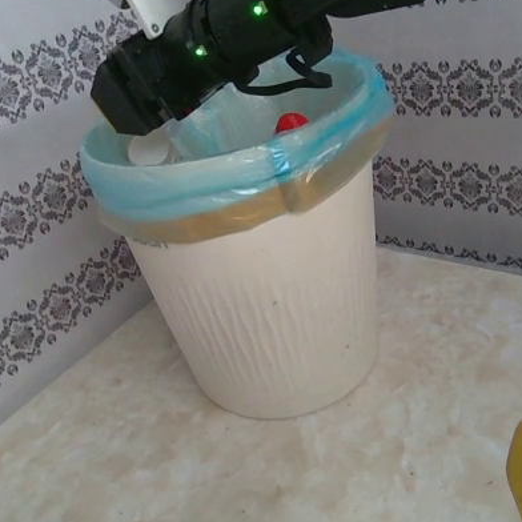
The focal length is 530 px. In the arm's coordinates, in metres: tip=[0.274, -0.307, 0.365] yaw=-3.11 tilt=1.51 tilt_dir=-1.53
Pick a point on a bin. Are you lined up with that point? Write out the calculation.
Bin: at (269, 286)
Where the gripper would land if it went straight down: below the image
Gap right in the image ≈ -0.017 m
Gap up in the image ≈ 0.296 m
Image right, in the arm's axes = (cos(yaw), sin(yaw)) = (cos(-3.11), sin(-3.11)) = (-1.000, -0.032)
Image up, in the arm's axes = (-sin(yaw), cos(yaw)) = (0.032, -1.000)
Move = gap right * image right + gap up * image up = -0.017 * (-1.000, -0.032) + 0.296 * (0.032, -1.000) = (0.026, -0.295) m
Goal = tip + move = (0.274, -0.307) + (0.026, -0.295) = (0.300, -0.602) m
Length of the move = sqrt(0.026^2 + (-0.295)^2) = 0.296 m
Lined up (within 0.02 m)? 0.296 >= 0.02, so no
